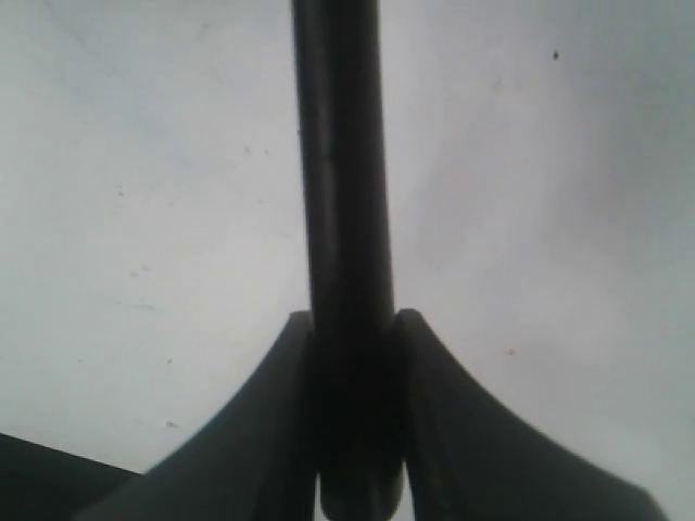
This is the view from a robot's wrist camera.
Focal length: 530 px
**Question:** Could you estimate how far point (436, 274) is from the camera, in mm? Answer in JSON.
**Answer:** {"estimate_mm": 151}

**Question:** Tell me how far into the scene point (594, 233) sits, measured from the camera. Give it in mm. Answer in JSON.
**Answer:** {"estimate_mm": 141}

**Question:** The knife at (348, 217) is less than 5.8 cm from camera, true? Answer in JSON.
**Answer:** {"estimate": false}

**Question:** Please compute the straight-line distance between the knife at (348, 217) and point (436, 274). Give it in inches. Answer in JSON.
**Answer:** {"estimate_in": 2.5}

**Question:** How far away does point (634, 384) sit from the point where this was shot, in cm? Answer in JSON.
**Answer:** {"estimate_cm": 16.9}

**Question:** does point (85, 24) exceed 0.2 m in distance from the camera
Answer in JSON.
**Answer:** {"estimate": false}

